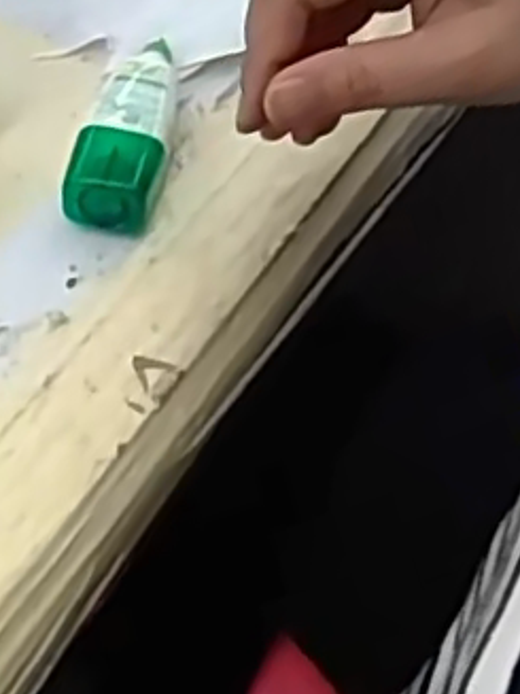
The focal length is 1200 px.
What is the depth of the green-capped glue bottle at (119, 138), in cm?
44.2
